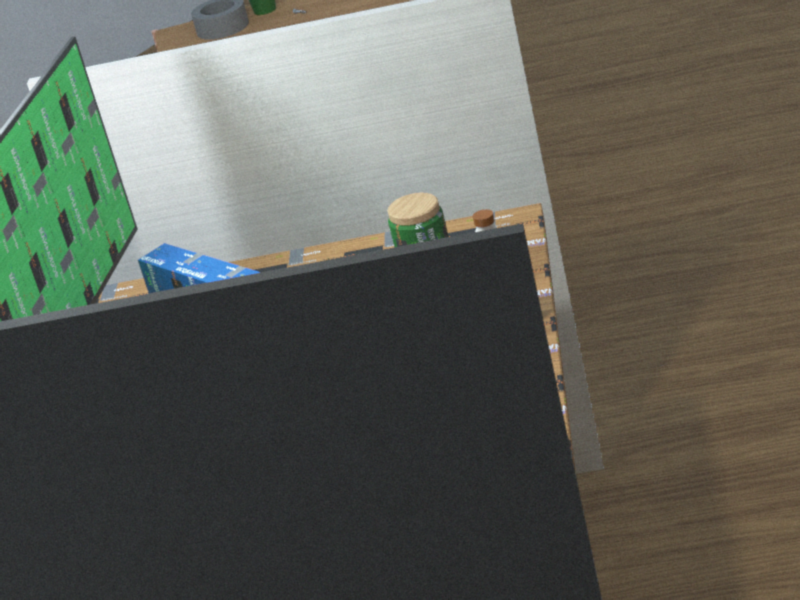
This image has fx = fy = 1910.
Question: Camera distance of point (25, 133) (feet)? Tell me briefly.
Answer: Looks like 8.9 ft.

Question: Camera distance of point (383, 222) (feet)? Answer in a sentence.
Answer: I'd estimate 11.0 ft.

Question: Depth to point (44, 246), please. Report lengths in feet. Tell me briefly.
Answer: Depth: 8.9 ft.

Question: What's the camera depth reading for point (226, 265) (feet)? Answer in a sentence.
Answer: That's 9.0 ft.

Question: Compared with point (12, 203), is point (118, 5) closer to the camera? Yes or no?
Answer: No.

